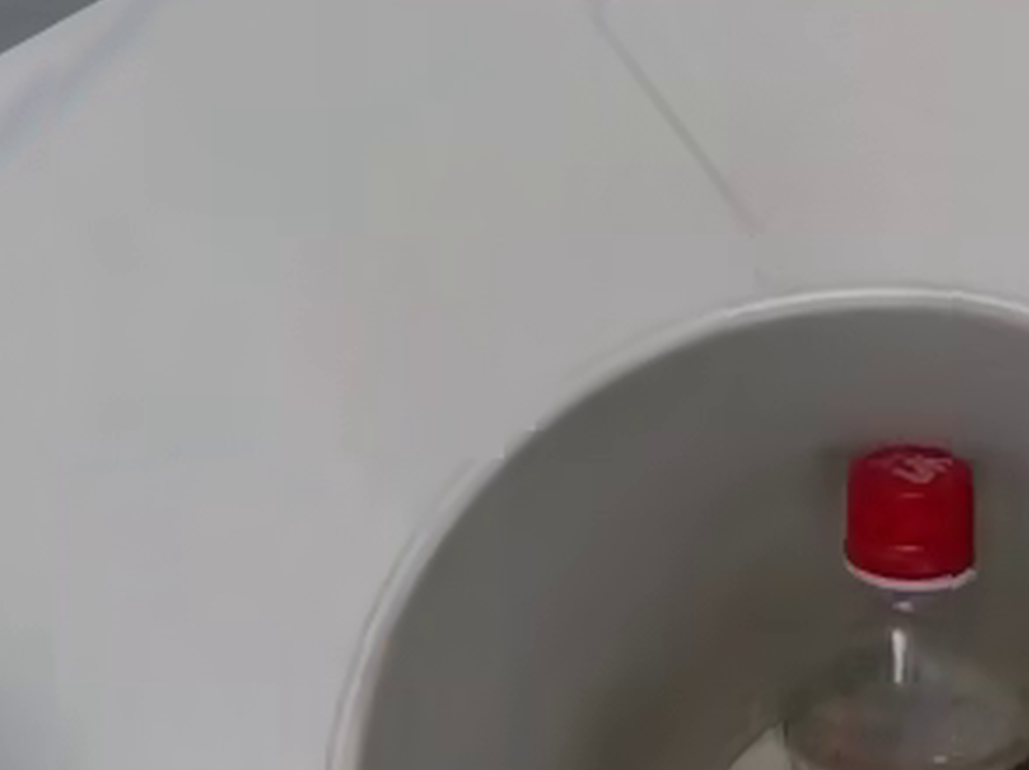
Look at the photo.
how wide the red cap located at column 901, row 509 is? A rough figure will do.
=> I'd say 3 centimeters.
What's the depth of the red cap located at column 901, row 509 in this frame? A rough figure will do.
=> The depth is 32 centimeters.
